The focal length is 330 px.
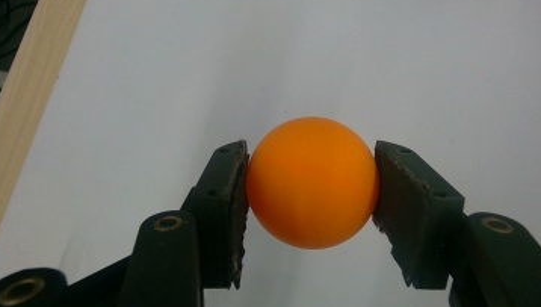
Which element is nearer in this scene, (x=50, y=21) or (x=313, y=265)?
(x=313, y=265)

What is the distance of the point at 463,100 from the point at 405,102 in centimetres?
4.1

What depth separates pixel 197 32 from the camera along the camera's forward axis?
0.310 meters

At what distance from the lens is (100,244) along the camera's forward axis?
29.3cm

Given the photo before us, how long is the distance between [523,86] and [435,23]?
0.262ft

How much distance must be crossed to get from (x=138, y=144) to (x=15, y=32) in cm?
152.3

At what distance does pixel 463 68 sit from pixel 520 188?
0.095 meters

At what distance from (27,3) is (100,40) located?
1.465 metres

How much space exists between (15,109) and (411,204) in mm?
446

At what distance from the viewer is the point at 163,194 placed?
286 millimetres

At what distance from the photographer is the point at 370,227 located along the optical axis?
9.37 inches

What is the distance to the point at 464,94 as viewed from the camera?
9.36 inches

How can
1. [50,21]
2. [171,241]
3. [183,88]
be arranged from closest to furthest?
1. [171,241]
2. [183,88]
3. [50,21]

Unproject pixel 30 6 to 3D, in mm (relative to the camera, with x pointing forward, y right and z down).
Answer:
(1398, -1008, -618)

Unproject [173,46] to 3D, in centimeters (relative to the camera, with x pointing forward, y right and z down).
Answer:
(31.4, -9.3, -10.2)

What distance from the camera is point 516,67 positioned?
232 millimetres

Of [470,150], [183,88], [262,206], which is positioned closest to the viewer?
[262,206]

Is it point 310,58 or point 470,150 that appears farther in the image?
point 310,58

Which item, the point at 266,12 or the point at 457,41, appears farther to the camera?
the point at 266,12

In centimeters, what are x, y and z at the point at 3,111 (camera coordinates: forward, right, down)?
(38.4, -30.5, -4.9)

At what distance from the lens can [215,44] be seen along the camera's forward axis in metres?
0.302

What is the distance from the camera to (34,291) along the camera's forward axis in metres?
0.054

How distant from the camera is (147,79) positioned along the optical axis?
314 millimetres
